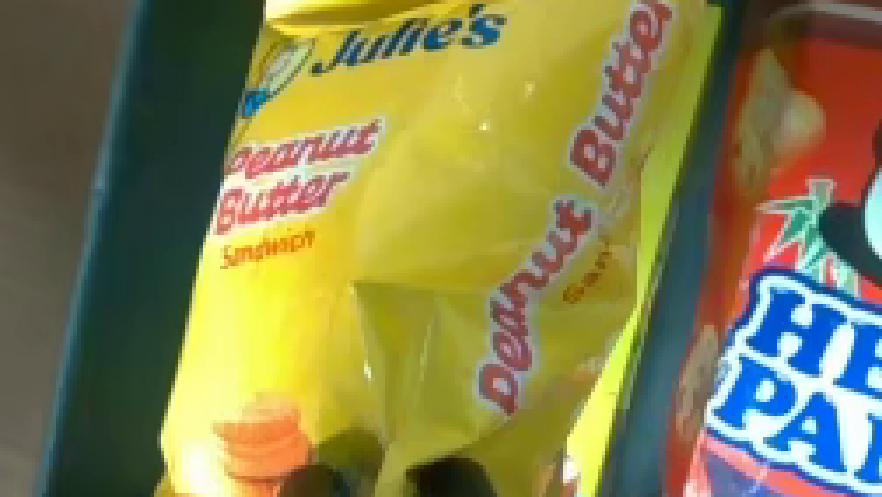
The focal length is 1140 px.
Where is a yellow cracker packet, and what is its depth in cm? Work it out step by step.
Pixel: (474, 57)
Edge pixels: (207, 246), (597, 371)
Apparent size = √((597 − 207)² + (371 − 246)²) = 410 px
Physical size ≈ 4.0 cm
Depth = focal length × physical size ÷ apparent size = 1140 × 4.0 ÷ 410 = 11.1 cm
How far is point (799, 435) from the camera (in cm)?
16.6
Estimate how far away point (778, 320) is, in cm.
16.8
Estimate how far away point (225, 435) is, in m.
0.10
